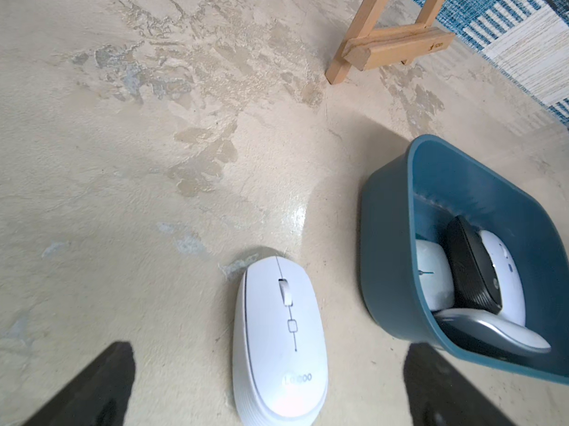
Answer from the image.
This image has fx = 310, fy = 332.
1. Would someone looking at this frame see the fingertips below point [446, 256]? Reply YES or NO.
YES
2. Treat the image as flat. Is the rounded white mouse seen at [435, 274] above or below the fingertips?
above
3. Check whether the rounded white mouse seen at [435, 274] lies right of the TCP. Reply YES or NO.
YES
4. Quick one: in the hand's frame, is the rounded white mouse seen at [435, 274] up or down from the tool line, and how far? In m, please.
down: 0.107 metres
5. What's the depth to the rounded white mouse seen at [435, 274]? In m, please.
approximately 0.277 metres
